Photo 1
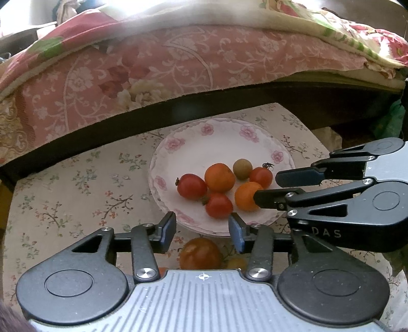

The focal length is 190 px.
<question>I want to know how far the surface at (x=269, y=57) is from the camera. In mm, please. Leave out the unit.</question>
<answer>290</answer>
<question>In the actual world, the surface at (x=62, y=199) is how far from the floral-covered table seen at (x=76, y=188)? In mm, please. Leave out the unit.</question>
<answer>30</answer>
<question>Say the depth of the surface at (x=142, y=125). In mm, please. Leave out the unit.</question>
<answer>304</answer>
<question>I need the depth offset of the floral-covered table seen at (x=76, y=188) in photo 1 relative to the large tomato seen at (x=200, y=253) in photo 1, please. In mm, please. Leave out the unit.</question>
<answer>85</answer>
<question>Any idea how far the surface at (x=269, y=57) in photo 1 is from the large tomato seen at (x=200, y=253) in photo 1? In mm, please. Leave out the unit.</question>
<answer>337</answer>
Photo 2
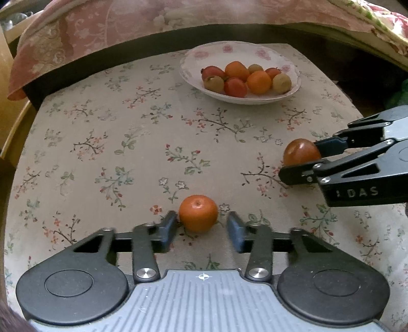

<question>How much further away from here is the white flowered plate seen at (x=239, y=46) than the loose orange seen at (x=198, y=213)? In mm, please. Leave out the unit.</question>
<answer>146</answer>
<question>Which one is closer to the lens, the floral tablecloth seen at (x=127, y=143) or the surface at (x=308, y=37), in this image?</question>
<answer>floral tablecloth seen at (x=127, y=143)</answer>
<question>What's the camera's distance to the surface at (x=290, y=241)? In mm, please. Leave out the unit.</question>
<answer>90</answer>
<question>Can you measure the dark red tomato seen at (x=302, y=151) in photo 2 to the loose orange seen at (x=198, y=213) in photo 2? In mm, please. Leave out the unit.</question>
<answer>111</answer>
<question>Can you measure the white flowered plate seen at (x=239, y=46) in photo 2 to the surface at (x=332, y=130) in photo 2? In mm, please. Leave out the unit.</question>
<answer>218</answer>
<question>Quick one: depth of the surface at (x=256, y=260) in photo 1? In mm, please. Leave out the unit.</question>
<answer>67</answer>
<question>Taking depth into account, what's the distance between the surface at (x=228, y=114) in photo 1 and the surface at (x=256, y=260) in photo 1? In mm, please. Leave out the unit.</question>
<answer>310</answer>
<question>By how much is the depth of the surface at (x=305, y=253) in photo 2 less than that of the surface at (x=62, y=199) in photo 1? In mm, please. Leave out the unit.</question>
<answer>165</answer>
